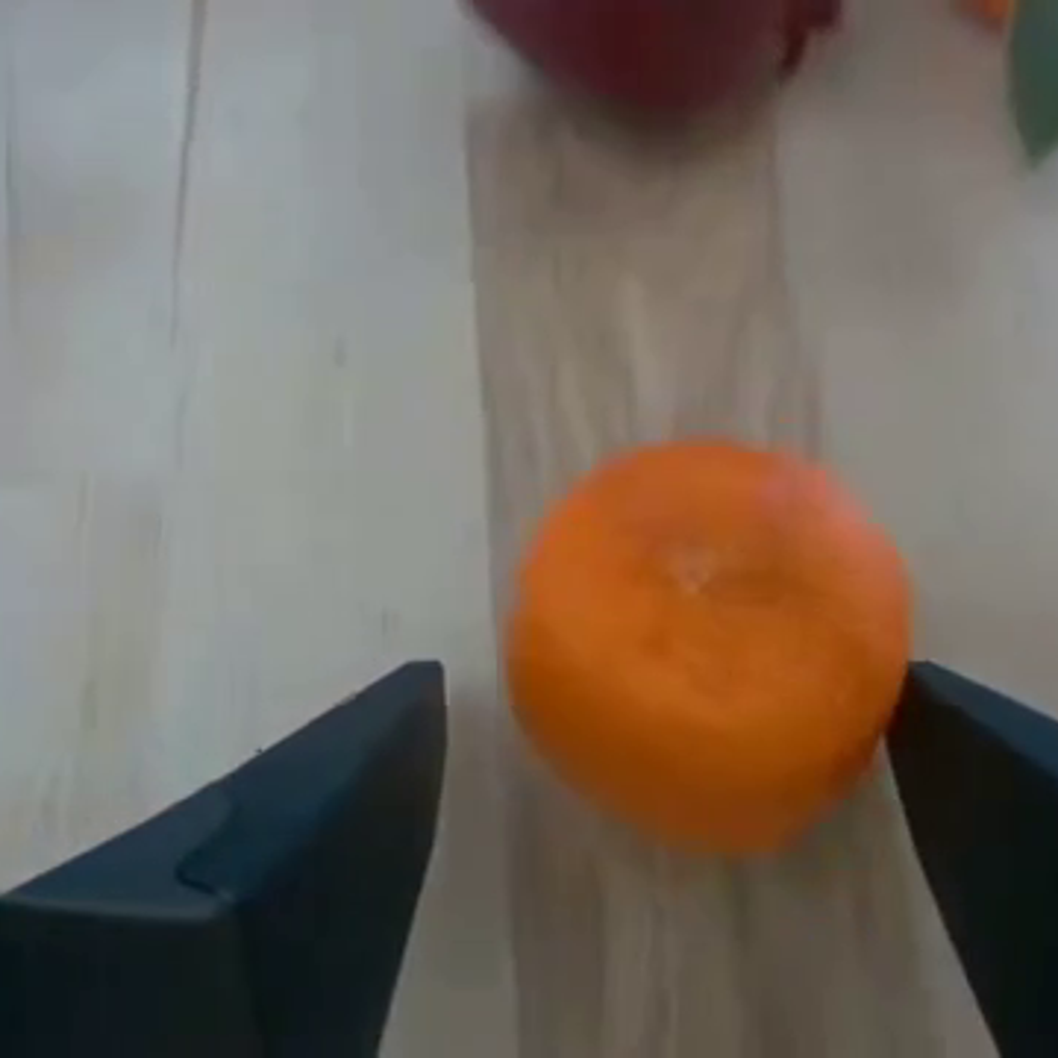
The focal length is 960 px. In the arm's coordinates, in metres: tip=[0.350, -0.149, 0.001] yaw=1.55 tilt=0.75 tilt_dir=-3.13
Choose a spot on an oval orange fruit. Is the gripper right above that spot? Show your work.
Oval orange fruit: at (712, 606)
Where the gripper would land: (685, 704)
Offset right in the image ≈ 0.002 m
Offset up in the image ≈ 0.006 m
Image right, in the arm's axes = (cos(yaw), sin(yaw)) = (cos(1.55), sin(1.55)) = (0.021, 1.000)
Image up, in the arm's axes = (-sin(yaw), cos(yaw)) = (-1.000, 0.021)
Move = offset right × image right + offset up × image up = 0.002 × (0.021, 1.000) + 0.006 × (-1.000, 0.021) = (-0.006, 0.002) m
Goal = tip + move = (0.350, -0.149) + (-0.006, 0.002) = (0.344, -0.147) m
Length of the move = √((-0.006)² + 0.002²) = 0.006 m
Lined up (within 0.02 m)? 0.006 < 0.02, so yes
